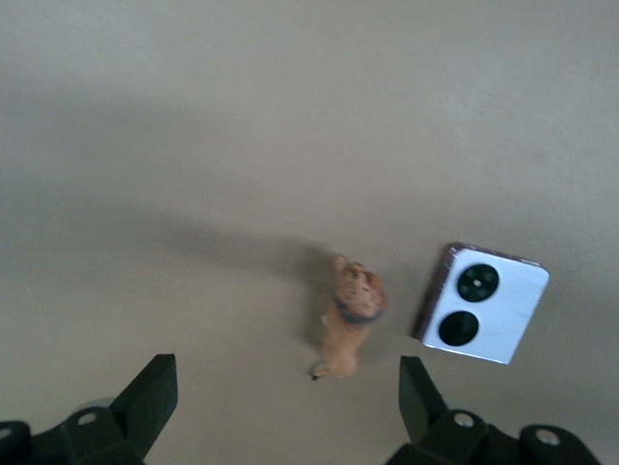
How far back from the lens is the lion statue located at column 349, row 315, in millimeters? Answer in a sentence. In camera coordinates, the lion statue located at column 349, row 315 has a depth of 228 mm.
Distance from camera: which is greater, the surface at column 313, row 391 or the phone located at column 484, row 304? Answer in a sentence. Measured from the camera, the farther of the surface at column 313, row 391 and the phone located at column 484, row 304 is the surface at column 313, row 391.
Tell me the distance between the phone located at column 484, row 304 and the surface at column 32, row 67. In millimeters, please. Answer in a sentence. As the crow flies, the phone located at column 484, row 304 to the surface at column 32, row 67 is 362 mm.
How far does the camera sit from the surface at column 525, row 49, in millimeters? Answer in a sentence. The camera is separated from the surface at column 525, row 49 by 246 mm.
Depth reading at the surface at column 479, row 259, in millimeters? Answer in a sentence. The distance between the lens and the surface at column 479, row 259 is 274 mm.
